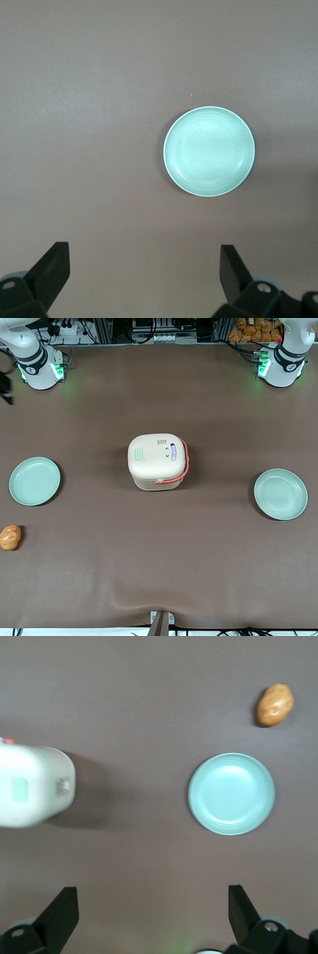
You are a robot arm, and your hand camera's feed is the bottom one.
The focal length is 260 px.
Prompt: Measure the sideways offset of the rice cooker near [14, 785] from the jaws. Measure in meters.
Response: Left: 0.276 m

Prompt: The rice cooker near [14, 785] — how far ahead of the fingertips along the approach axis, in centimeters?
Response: 30.7 cm

